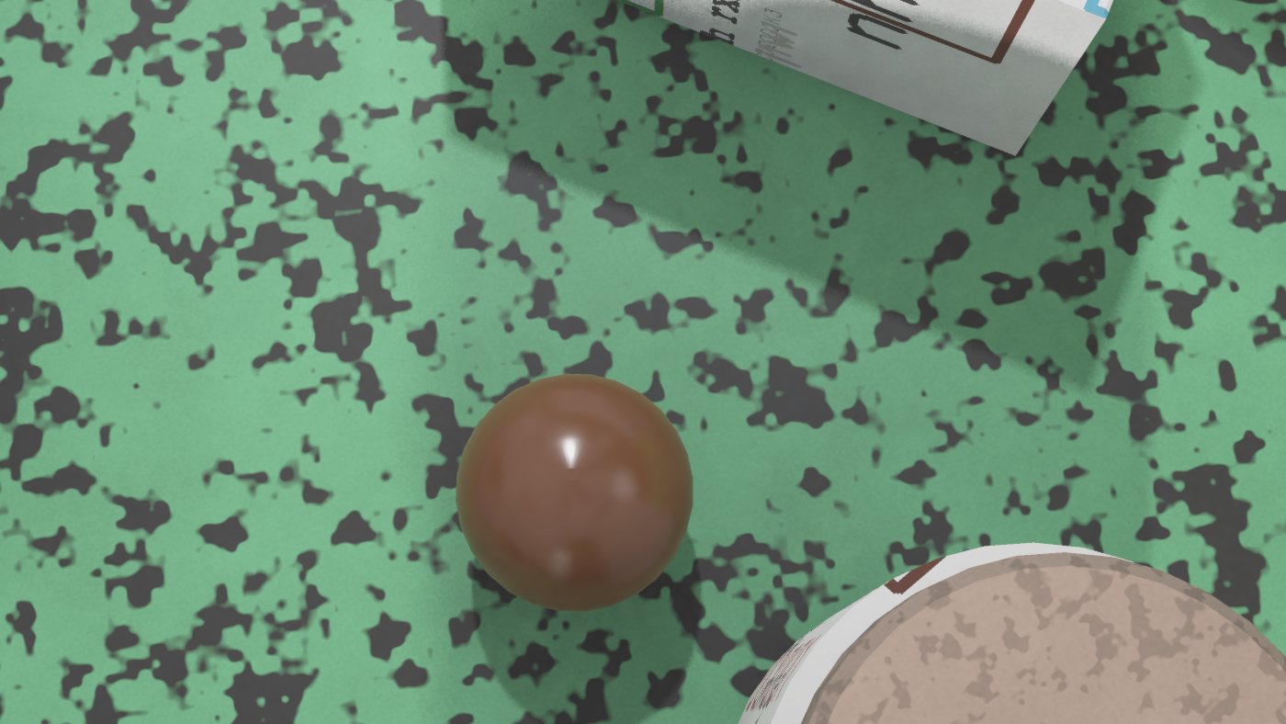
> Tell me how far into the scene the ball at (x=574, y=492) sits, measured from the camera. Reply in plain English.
Somewhere near 297 mm.
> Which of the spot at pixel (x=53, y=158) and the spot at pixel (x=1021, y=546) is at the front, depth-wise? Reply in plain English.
The spot at pixel (x=1021, y=546) sits closer.
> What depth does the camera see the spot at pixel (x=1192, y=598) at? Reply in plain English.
Roughly 230 mm.
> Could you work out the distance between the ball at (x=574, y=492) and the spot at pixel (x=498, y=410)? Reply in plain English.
It's about 24 mm.
